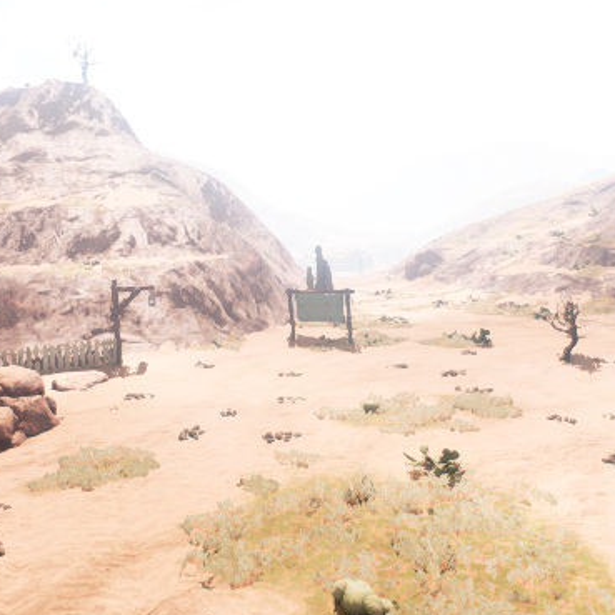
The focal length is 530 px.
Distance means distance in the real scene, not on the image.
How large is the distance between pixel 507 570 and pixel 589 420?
5973mm

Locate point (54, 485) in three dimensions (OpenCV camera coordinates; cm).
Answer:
(-432, 298, 893)

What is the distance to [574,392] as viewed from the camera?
13780 millimetres

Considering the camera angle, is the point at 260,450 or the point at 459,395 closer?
the point at 260,450

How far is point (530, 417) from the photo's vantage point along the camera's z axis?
1208 centimetres

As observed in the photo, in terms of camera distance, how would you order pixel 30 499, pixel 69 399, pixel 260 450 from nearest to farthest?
1. pixel 30 499
2. pixel 260 450
3. pixel 69 399

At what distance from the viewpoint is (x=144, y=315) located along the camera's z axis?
2160 cm

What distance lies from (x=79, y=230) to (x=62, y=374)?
34.5 feet

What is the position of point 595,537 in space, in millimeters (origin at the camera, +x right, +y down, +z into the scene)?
(3501, 2788, 7515)

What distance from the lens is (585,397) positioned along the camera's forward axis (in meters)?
13.3

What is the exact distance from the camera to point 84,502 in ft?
27.5

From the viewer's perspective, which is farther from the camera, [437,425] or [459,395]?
[459,395]

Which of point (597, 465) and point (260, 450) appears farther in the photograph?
point (260, 450)

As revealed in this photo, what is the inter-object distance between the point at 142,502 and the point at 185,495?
2.22 feet

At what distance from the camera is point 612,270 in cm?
2941

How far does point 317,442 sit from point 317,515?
9.66ft

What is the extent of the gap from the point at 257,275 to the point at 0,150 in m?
25.7

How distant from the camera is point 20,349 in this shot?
1734 centimetres

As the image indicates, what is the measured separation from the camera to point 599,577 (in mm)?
6704

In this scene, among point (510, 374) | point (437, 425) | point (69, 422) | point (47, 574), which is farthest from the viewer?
point (510, 374)

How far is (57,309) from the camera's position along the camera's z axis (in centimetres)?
2034

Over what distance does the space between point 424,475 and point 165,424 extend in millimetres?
5898

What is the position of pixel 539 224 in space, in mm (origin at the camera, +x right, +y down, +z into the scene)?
(21103, -8077, 52069)
